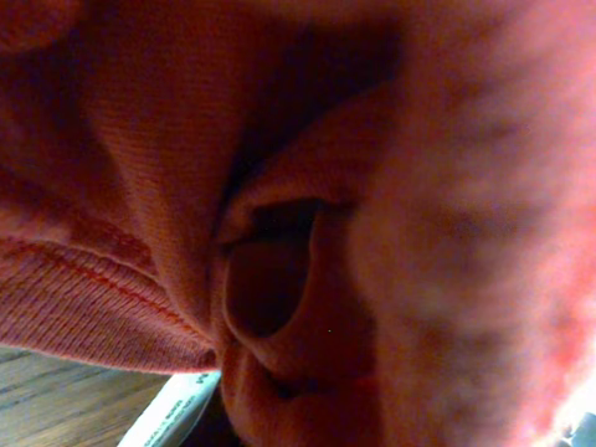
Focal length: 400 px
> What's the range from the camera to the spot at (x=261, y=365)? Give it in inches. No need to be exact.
~3 in
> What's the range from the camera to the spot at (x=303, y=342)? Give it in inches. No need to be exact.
~3 in
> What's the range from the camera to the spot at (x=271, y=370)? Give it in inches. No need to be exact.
~3 in
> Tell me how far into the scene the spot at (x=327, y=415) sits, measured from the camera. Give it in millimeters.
~64 mm
